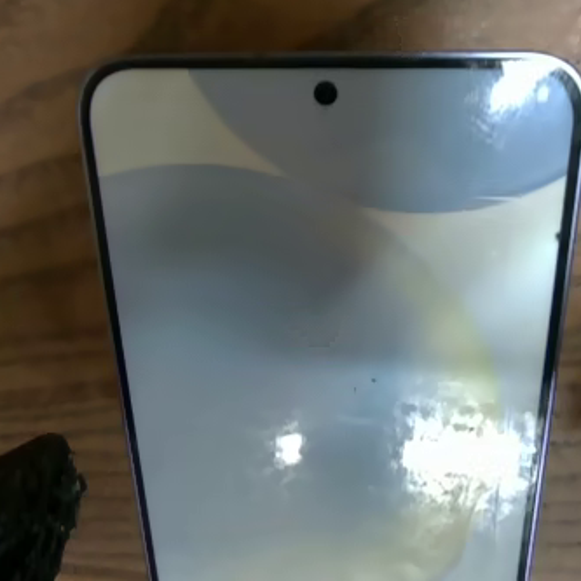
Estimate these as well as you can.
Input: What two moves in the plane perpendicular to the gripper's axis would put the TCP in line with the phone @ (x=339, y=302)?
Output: Move 2 mm to the left and 26 mm up.
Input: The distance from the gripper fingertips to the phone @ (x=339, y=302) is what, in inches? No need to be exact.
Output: About 1 inch.
